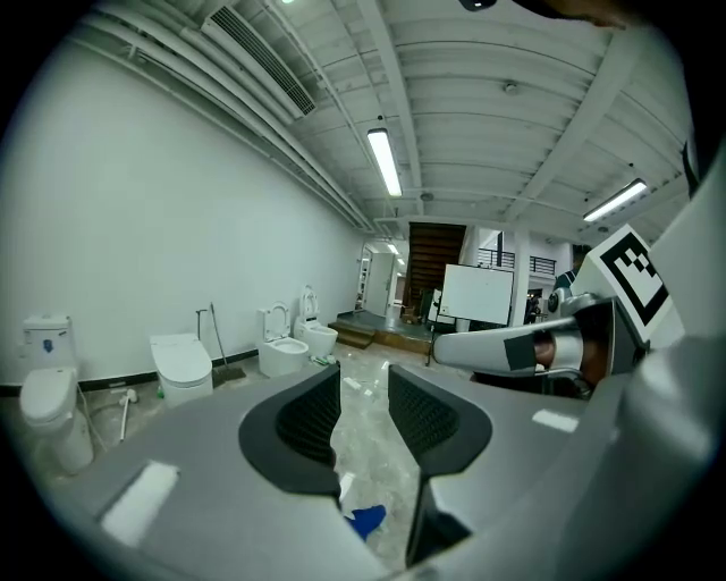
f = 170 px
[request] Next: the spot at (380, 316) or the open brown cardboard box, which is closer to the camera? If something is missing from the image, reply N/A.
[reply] N/A
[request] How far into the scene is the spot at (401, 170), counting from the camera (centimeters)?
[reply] 215
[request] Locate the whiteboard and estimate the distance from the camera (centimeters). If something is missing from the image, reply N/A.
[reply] (473, 299), 246 cm
